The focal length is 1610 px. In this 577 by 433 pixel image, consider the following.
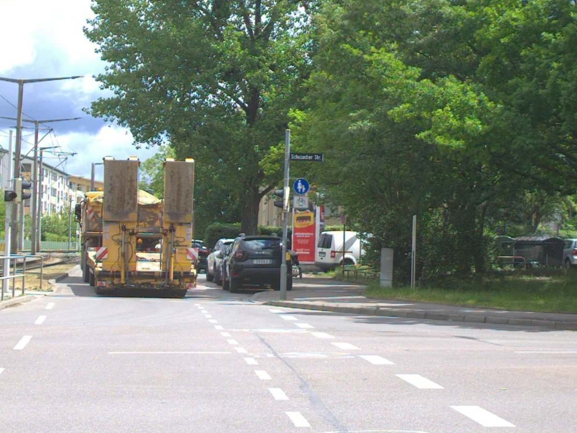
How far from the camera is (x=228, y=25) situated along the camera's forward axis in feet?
262

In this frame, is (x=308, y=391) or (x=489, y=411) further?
(x=308, y=391)

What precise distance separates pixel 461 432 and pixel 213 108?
65.8 metres

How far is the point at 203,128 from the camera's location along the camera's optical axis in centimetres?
7649

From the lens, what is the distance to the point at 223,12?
261ft

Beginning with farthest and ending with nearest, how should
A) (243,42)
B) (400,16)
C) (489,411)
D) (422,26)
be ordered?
(243,42) > (400,16) > (422,26) > (489,411)

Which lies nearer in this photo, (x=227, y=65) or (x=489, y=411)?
(x=489, y=411)

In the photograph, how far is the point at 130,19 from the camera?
79.4m

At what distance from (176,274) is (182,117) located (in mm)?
37801

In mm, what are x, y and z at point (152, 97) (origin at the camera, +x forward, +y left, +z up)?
(76105, 6420, 5592)

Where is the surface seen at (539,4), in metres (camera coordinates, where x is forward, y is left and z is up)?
(42.03, -6.50, 5.48)

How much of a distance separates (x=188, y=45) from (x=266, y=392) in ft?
213

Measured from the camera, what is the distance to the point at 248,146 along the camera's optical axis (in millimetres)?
78028

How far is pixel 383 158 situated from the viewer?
42.9 m

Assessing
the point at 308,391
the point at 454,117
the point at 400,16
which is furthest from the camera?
the point at 400,16

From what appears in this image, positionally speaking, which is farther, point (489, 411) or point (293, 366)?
point (293, 366)

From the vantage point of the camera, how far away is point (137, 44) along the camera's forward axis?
7768 cm

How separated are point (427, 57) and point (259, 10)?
99.4 ft

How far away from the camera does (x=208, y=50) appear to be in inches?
2989

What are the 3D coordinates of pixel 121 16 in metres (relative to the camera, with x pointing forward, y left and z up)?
(79.26, 8.23, 9.79)

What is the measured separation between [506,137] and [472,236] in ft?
24.4

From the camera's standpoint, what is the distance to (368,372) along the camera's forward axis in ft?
57.7

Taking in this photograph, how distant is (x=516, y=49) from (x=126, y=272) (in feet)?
36.0
